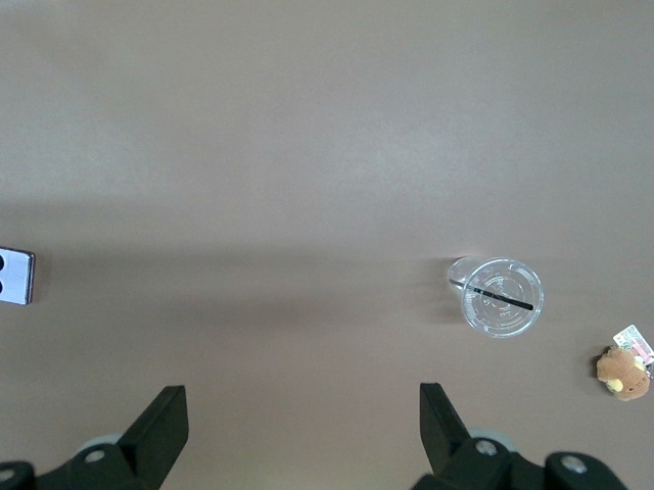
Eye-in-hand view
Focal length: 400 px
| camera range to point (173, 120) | 60 cm |
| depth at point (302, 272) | 62 cm |
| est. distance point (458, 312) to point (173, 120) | 53 cm |
